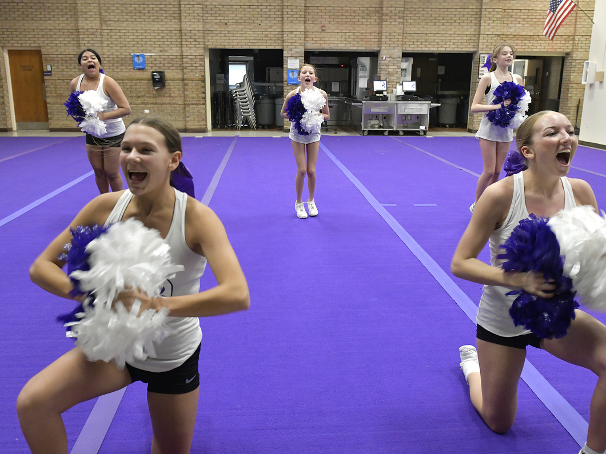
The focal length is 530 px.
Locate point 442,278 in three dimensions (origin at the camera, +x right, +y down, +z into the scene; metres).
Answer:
(1.16, 0.43, 4.40)

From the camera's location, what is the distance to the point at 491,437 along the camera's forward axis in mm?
2435

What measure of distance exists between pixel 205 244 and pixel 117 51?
16092 millimetres

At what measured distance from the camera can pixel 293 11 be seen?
1619cm

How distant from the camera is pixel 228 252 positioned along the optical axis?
196 centimetres

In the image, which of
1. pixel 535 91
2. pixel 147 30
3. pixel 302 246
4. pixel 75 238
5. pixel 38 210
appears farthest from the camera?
pixel 535 91

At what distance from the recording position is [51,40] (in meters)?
16.1

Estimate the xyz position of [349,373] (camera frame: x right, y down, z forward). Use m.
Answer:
(0.26, 0.83, 2.98)

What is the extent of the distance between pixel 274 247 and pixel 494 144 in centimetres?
268

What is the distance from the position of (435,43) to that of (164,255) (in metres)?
16.7

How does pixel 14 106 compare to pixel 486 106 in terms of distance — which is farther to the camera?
pixel 14 106

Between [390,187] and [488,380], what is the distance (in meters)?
5.98

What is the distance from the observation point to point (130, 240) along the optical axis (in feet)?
5.68

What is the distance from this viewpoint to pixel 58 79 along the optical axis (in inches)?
645

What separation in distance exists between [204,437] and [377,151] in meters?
10.7

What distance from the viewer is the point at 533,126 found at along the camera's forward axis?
2376 mm

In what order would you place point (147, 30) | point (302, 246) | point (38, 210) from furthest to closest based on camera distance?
point (147, 30)
point (38, 210)
point (302, 246)

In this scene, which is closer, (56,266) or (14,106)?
(56,266)

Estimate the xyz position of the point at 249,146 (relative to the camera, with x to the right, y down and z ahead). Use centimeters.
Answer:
(-134, -202, 1337)

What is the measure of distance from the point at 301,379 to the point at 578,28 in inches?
711

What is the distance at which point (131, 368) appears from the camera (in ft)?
6.83

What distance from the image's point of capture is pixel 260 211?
668cm

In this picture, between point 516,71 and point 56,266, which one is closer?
point 56,266
